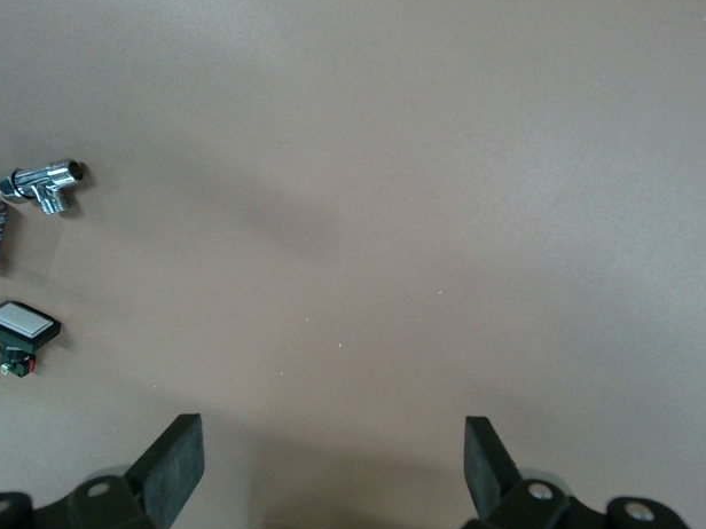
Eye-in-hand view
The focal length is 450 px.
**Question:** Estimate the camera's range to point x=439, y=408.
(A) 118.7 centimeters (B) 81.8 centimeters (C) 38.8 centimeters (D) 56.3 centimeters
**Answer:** (C)

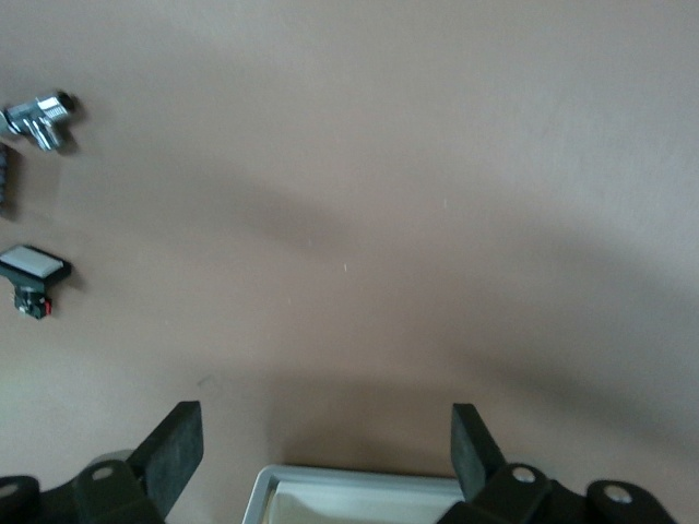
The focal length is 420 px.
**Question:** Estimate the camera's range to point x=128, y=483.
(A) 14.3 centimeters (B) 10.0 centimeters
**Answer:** (B)

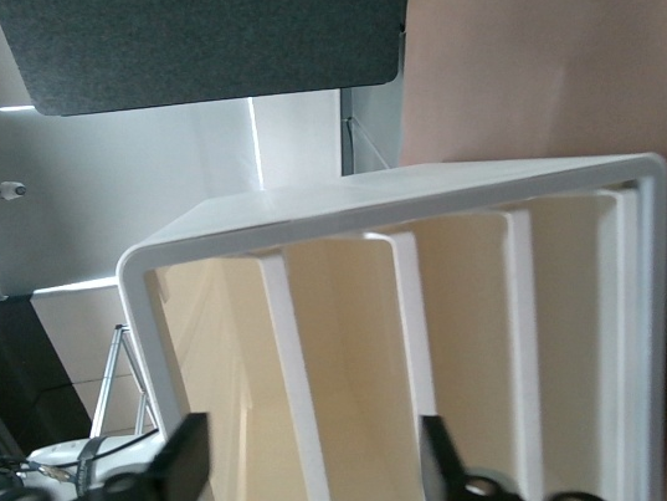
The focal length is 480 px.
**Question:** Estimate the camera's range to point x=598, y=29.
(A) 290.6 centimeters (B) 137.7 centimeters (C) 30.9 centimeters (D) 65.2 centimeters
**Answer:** (C)

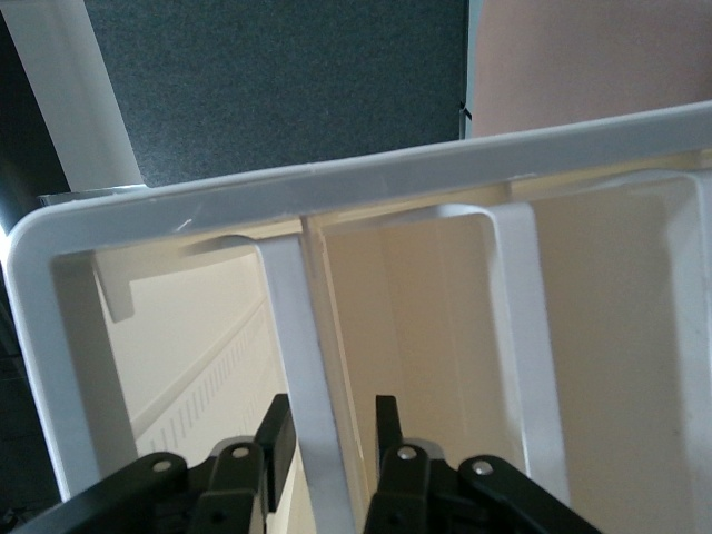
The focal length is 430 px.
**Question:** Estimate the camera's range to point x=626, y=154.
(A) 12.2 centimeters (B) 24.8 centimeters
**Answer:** (A)

